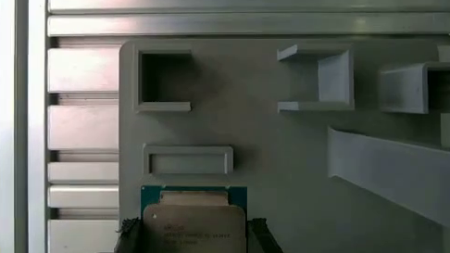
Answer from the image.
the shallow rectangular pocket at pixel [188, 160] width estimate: 1.8 centimeters
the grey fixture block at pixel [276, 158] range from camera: 24.7 centimeters
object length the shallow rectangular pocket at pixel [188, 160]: 5.7 centimeters
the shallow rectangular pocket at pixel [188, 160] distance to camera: 23.9 centimeters
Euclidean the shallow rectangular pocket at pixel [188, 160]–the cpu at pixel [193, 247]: 9.1 centimeters
